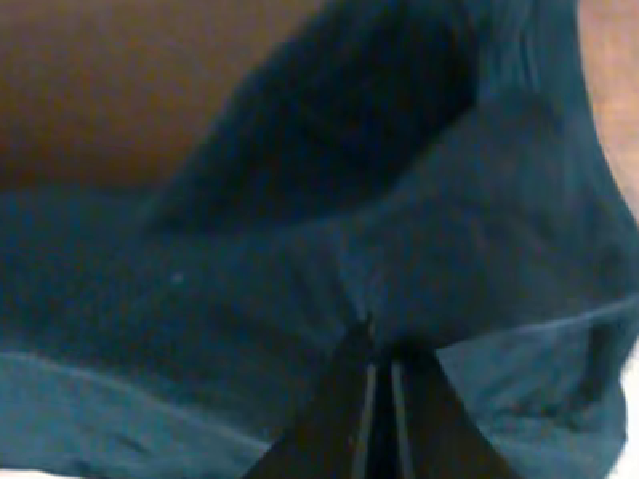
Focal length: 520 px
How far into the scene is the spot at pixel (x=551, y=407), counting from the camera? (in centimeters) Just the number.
23.9
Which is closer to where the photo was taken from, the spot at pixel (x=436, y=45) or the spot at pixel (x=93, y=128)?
spot at pixel (x=436, y=45)
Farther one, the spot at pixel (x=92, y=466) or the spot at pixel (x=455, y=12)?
spot at pixel (x=92, y=466)
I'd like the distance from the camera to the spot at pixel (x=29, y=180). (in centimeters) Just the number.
35.7
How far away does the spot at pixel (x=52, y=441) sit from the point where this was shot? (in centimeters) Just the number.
39.7
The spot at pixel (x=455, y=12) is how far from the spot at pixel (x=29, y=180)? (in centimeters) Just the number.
28.9
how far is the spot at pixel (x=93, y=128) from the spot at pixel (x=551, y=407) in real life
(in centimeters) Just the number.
29.5
